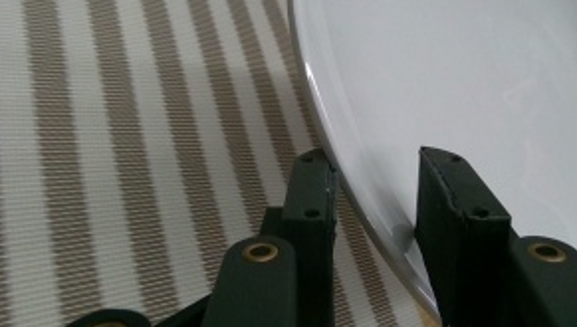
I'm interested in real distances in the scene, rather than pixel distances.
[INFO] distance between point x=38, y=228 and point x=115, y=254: 0.024 m
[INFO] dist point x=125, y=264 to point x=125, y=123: 0.055 m
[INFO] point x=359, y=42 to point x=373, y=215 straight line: 0.066 m
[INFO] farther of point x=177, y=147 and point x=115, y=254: point x=177, y=147
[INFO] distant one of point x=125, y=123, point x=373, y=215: point x=125, y=123
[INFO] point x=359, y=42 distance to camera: 0.136 m
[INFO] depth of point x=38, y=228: 0.144 m
